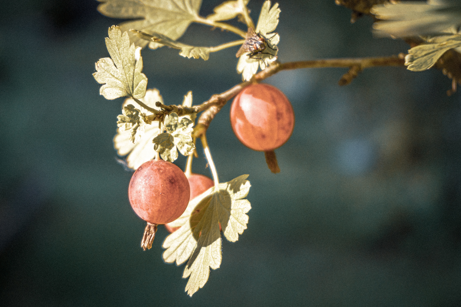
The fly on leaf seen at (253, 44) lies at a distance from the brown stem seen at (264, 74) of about 0.020 meters.
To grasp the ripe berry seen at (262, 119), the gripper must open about 0.015 meters.
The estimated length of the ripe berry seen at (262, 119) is 0.022 meters.
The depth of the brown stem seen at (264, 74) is 0.101 meters.
